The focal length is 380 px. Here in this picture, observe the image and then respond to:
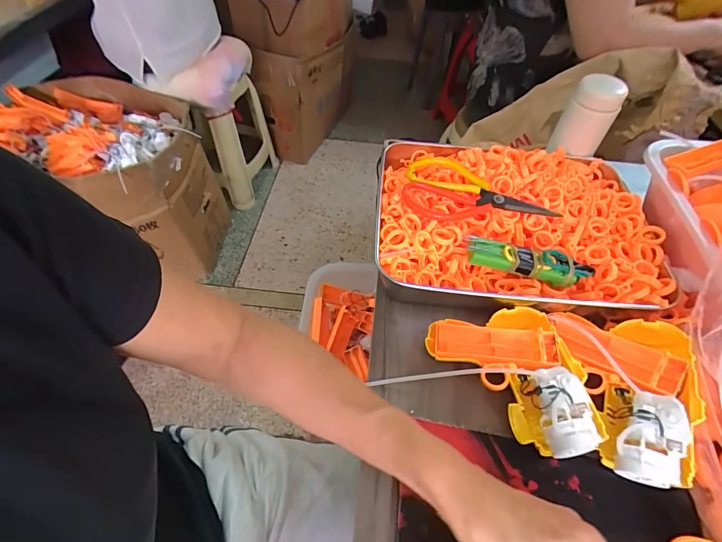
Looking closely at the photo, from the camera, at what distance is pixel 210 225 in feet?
4.227

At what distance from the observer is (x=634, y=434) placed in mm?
301

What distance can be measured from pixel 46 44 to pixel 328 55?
96.3cm

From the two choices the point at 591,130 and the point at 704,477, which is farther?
the point at 591,130

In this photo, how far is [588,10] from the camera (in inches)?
28.65

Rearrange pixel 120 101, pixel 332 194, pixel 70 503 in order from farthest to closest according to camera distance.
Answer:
pixel 332 194 > pixel 120 101 > pixel 70 503

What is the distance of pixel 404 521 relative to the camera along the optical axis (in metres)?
0.293

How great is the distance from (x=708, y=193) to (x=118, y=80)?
1.473 metres

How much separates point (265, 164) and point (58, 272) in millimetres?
1603

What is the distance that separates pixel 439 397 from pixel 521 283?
0.150 meters

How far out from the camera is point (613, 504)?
30.6 centimetres

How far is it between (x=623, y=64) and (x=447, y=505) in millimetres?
852

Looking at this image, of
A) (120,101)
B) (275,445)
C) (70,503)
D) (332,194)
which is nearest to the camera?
(70,503)

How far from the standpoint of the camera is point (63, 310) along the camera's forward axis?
7.22 inches

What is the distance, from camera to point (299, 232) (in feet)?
4.707

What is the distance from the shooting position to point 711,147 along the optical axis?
1.539 feet

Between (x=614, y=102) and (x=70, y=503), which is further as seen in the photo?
(x=614, y=102)

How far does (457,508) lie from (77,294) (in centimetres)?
23.8

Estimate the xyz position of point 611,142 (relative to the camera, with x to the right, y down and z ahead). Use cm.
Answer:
(47.7, -24.4, 73.0)

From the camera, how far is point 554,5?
788 millimetres

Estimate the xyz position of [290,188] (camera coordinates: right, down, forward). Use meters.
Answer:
(-0.290, -0.339, 1.585)

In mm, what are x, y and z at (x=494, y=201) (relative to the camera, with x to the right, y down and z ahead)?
(150, -78, 432)

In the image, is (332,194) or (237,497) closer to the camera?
(237,497)
